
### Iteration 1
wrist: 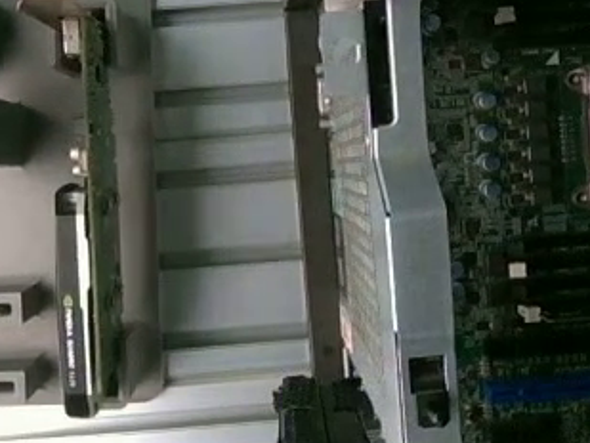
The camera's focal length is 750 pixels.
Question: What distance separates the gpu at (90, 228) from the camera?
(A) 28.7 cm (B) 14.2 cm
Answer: (A)

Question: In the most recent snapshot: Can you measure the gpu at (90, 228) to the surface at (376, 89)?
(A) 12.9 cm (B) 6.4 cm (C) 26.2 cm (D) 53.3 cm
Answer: (A)

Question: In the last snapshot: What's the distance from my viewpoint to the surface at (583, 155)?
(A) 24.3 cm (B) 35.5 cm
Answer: (B)


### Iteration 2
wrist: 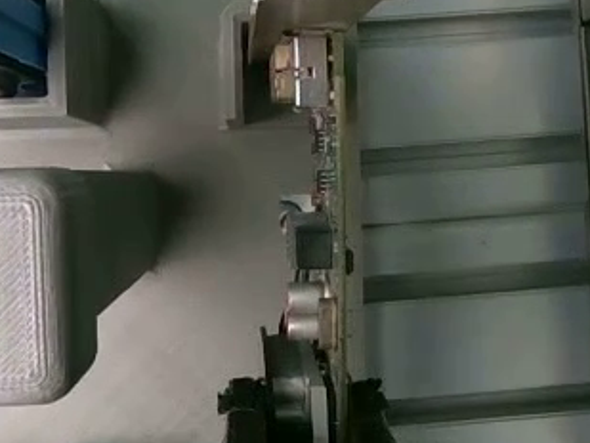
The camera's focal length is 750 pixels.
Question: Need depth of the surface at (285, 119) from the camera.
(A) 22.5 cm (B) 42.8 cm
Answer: (A)

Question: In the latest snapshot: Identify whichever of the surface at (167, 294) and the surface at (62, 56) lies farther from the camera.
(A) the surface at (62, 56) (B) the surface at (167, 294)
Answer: (B)

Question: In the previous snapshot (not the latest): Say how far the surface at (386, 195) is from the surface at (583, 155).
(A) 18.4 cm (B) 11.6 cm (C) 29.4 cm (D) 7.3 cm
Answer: (A)

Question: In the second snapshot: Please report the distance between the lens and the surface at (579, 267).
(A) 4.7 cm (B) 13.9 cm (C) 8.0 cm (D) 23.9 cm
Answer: (D)

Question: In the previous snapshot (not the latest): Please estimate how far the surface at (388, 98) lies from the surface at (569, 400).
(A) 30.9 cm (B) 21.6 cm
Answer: (B)

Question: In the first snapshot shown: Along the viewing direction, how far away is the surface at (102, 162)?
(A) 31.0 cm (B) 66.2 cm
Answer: (A)

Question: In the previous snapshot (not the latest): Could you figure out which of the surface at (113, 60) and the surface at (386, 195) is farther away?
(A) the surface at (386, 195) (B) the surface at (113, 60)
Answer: (B)

